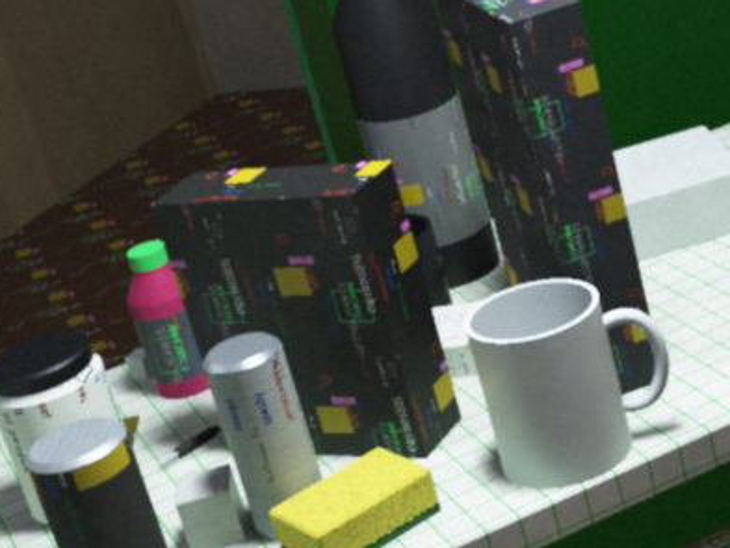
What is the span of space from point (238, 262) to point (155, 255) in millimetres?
192

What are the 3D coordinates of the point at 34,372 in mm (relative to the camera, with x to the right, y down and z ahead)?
(-230, 69, 1346)

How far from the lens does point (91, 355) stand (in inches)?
54.18

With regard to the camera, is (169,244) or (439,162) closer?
(169,244)

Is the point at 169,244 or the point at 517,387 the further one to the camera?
the point at 169,244

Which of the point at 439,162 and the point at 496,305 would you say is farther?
the point at 439,162

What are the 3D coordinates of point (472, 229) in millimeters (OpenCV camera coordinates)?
(90, -37, 1598)

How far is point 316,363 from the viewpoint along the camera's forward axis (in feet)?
4.421

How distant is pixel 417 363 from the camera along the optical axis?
1329mm

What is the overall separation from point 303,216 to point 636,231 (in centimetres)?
36.5

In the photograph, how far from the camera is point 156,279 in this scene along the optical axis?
151.8 centimetres

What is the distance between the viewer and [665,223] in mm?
1547

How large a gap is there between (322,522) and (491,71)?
337 mm

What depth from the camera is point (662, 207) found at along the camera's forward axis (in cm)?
154.1

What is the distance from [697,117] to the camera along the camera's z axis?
270.4 centimetres

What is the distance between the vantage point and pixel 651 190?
60.98 inches

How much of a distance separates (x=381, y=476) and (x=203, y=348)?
0.202m
